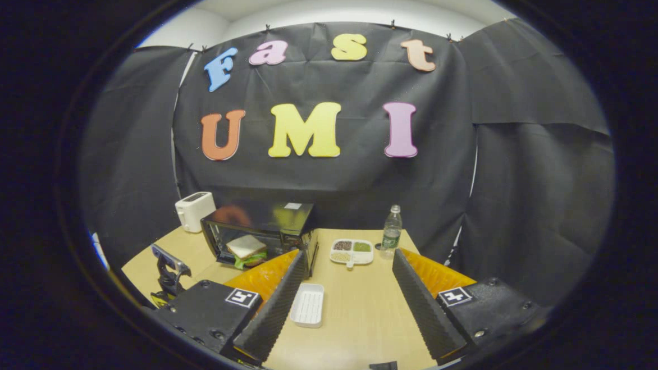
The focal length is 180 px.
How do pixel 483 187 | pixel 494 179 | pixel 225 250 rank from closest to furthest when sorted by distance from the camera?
pixel 225 250 → pixel 494 179 → pixel 483 187

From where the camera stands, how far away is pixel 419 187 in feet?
2.631

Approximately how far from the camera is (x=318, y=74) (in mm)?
734

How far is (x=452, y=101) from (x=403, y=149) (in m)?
0.433

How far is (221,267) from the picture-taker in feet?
1.546

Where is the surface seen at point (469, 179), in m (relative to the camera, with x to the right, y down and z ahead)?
(0.751, -0.028, 0.744)

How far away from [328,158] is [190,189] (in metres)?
0.938

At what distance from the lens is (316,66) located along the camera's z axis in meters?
0.720

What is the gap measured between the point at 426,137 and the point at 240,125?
937mm

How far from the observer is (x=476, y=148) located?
690mm

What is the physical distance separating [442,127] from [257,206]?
0.921m

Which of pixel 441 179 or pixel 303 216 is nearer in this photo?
pixel 303 216

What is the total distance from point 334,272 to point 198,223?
2.253 ft

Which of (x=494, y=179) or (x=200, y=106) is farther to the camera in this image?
(x=200, y=106)

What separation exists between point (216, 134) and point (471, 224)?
60.10 inches

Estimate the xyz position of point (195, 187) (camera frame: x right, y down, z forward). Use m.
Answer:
(-0.848, 0.019, 0.901)

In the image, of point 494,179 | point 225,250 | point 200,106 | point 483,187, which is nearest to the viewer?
point 225,250

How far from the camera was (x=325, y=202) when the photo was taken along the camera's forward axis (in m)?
0.846

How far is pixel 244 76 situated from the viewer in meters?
0.735

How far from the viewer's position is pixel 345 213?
853 mm

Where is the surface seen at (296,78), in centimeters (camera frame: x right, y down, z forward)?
(-17.4, -60.7, 74.4)

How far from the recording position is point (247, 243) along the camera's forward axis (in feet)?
1.785

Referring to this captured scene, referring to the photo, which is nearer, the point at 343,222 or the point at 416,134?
the point at 416,134
